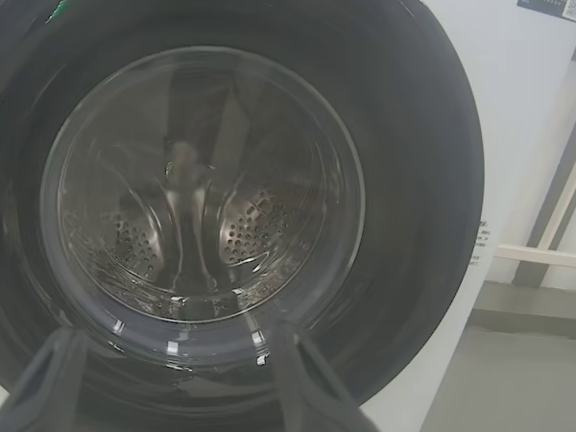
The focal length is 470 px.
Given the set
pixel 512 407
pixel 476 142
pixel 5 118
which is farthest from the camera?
pixel 512 407

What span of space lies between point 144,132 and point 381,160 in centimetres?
19.5

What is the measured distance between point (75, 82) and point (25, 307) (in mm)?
192

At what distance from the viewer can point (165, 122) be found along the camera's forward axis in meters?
0.39

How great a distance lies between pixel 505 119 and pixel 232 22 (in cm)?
24.5

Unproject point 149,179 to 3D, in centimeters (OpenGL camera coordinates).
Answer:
(-12.2, 3.3, -41.2)

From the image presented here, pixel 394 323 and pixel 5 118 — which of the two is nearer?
pixel 5 118

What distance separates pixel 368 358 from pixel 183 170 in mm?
242

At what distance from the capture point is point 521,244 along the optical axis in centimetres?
154.3

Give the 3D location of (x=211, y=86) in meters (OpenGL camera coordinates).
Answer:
(-0.062, 0.104, -0.388)

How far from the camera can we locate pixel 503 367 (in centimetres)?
121.0

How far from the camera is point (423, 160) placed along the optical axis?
1.337 feet

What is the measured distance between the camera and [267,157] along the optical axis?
428 millimetres

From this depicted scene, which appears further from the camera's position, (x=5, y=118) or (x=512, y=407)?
(x=512, y=407)

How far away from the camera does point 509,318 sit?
1455 millimetres

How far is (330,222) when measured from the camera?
45.0cm

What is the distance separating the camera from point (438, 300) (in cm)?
44.6

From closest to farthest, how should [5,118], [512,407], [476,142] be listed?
1. [5,118]
2. [476,142]
3. [512,407]

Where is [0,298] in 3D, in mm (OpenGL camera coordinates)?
(-236, -67, -354)

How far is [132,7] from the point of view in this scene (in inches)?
12.66

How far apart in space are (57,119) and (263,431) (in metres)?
0.34

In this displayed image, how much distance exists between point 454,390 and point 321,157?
819 millimetres
